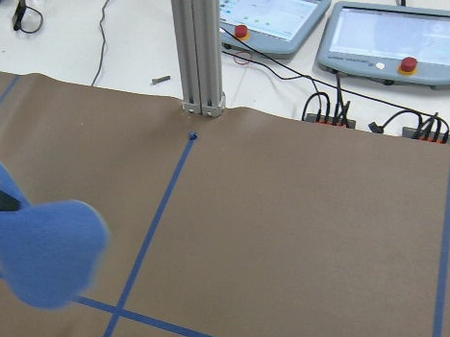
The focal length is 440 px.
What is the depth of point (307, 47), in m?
0.99
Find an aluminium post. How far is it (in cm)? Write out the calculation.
Location: (198, 53)
Opposite edges: (178, 59), (221, 56)
Apparent span = sqrt((221 - 178)**2 + (59 - 56)**2) = 43 px
Physical span ~ 6.7 cm
Depth = focal length * physical span / apparent span = 440 * 6.7 / 43 = 68.6 cm
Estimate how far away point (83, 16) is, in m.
1.17
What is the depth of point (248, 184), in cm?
69.1
